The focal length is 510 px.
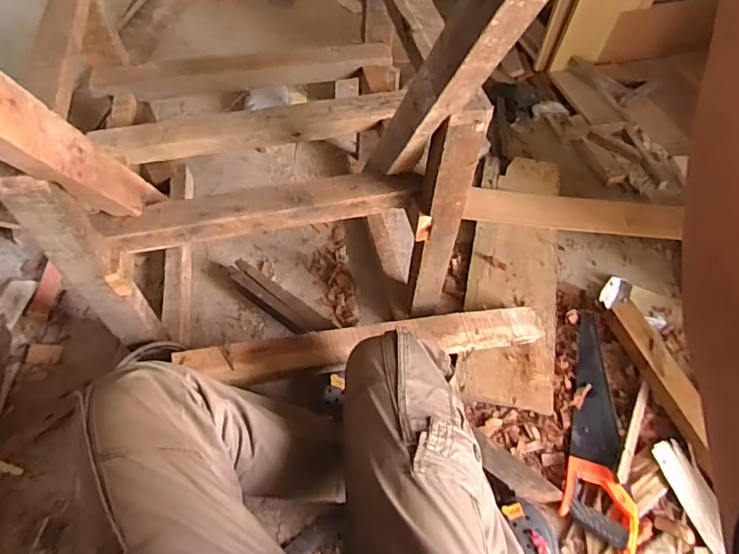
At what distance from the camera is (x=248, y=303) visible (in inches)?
43.11

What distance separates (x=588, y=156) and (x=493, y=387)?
0.730 meters

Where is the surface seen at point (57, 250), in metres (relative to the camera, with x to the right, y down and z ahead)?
(-0.403, -0.036, 0.654)

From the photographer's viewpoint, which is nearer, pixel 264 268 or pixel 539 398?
pixel 539 398

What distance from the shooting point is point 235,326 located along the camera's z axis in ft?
3.484

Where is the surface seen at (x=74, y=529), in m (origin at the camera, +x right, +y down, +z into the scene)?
(-0.475, 0.404, 0.841)

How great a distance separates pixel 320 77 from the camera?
3.182 ft

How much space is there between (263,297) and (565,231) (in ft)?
2.365

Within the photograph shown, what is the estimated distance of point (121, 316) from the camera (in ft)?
2.641

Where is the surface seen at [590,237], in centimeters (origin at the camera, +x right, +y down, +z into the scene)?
(53.2, -9.6, 122.2)

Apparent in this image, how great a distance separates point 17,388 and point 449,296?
0.855 m

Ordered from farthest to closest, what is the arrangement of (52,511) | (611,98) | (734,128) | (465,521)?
(611,98)
(52,511)
(465,521)
(734,128)

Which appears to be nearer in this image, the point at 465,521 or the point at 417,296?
the point at 465,521

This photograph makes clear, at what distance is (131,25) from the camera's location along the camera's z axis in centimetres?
156.5

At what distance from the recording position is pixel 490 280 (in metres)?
1.109

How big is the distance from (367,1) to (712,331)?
87.4 cm

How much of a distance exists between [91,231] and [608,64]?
4.975ft

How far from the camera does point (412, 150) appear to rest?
691mm

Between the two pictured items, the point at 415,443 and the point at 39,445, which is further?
the point at 39,445

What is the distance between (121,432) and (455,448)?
0.375 metres

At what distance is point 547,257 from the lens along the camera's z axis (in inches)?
45.09

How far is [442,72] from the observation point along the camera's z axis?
0.540 metres

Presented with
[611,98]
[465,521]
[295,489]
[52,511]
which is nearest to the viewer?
[465,521]
